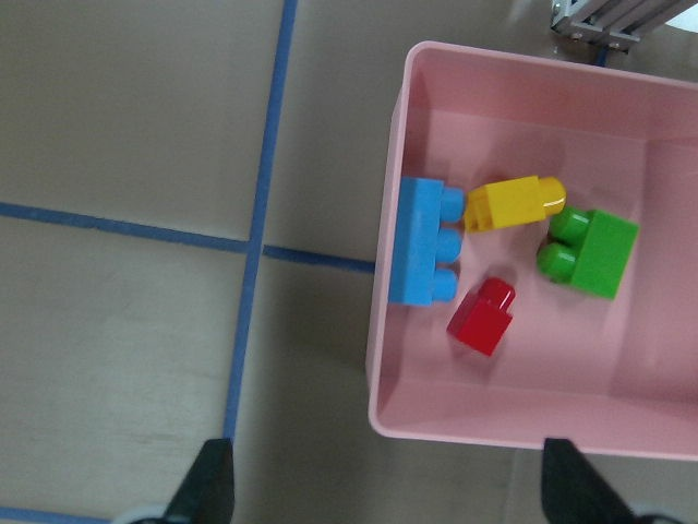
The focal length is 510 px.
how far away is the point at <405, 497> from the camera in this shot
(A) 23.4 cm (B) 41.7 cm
(B)
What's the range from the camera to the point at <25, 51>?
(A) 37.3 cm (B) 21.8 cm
(A)
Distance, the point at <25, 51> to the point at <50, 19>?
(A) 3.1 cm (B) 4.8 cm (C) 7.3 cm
(A)
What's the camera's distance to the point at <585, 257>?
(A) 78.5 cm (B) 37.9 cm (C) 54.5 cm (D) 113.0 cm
(B)
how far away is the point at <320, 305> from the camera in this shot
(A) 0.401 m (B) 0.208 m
(A)
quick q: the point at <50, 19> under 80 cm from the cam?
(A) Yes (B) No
(A)
